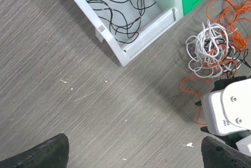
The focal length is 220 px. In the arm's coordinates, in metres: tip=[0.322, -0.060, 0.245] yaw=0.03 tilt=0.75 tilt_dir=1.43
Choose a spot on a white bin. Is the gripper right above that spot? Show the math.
White bin: pixel (136, 43)
Going straight down, the gripper lands at: (114, 103)
Gap right in the picture ≈ 0.029 m
Gap up in the picture ≈ 0.092 m
Picture right, in the arm's axes = (cos(yaw), sin(yaw)) = (cos(0.03), sin(0.03)) = (1.000, 0.030)
Picture up, in the arm's axes = (-sin(yaw), cos(yaw)) = (-0.030, 1.000)
Move = gap right × picture right + gap up × picture up = 0.029 × (1.000, 0.030) + 0.092 × (-0.030, 1.000) = (0.026, 0.093) m
Target = tip + move = (0.322, -0.060) + (0.026, 0.093) = (0.348, 0.033) m
Distance to move = √(0.026² + 0.093²) = 0.097 m
Lined up (within 0.02 m)? 0.097 ≥ 0.02, so no
